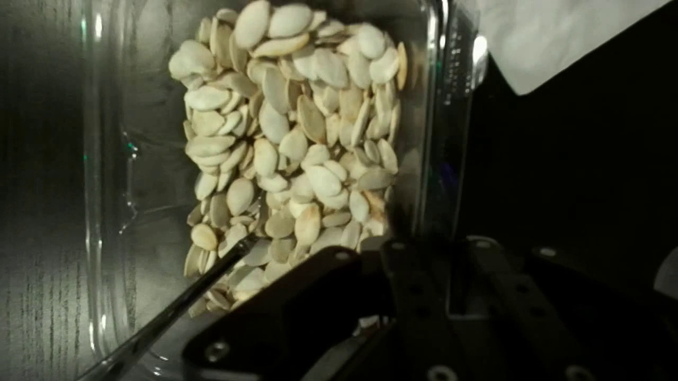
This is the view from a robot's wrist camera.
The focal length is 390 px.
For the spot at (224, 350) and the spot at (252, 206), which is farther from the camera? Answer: spot at (252, 206)
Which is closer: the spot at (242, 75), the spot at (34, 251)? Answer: spot at (242, 75)
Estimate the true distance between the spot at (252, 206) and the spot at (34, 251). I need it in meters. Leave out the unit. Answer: 0.134
